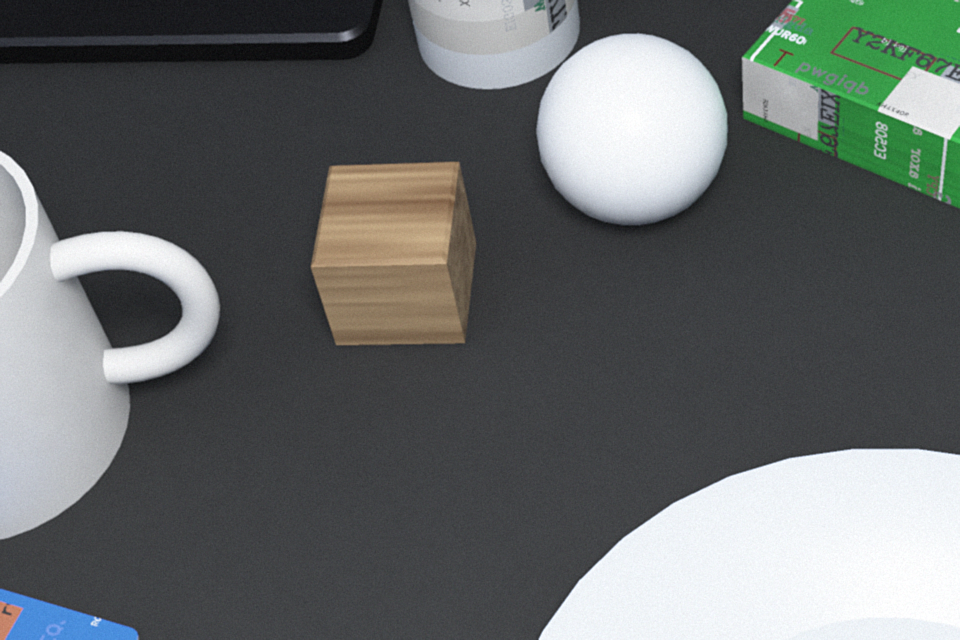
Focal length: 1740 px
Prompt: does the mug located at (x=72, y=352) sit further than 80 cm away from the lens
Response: No

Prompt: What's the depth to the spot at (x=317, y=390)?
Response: Depth: 49.6 cm.

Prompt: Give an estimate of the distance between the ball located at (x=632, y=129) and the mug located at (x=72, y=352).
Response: Around 16.2 cm.

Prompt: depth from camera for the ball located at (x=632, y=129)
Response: It's 47.7 cm away.

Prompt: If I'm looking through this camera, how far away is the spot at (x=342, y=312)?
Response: Roughly 49.1 cm from the viewpoint.

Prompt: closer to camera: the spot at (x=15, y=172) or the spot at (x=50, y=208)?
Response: The spot at (x=15, y=172) is in front.

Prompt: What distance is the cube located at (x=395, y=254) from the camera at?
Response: It's about 47.4 cm away.

